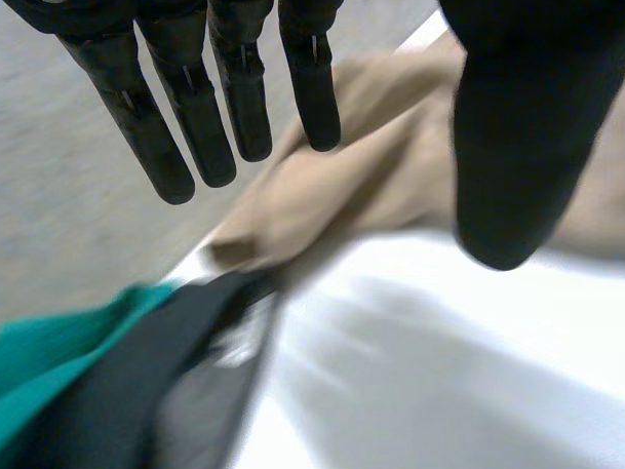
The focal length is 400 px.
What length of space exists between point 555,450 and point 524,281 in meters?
0.073

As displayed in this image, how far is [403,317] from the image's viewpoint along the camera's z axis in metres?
0.207

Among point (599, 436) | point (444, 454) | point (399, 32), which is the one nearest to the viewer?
point (599, 436)

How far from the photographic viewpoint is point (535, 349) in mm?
151

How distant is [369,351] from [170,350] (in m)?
0.126

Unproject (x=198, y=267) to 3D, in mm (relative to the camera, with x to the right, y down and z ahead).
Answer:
(-149, 43, 526)

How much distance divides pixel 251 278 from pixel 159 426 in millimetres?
121

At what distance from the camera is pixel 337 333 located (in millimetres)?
230

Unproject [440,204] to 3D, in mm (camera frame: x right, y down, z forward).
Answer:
(80, -19, 251)

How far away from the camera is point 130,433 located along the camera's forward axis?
21.3cm

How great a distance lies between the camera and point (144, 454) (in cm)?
21.2

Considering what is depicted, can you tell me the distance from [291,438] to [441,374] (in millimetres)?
79

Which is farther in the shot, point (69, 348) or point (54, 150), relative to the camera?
point (54, 150)

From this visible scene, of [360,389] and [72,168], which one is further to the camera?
[72,168]

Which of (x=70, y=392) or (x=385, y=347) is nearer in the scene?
(x=385, y=347)

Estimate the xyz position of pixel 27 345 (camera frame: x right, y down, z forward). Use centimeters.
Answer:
(-18.5, 7.2, 25.6)

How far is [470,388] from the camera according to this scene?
0.510 ft

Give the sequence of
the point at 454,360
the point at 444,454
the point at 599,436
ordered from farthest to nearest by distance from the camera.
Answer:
the point at 454,360 > the point at 444,454 > the point at 599,436

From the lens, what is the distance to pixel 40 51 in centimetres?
51.1

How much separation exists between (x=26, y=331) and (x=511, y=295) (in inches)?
11.32

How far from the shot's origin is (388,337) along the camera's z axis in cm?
20.3

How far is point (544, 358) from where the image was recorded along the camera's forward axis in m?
0.147

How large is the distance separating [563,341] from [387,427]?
0.248ft
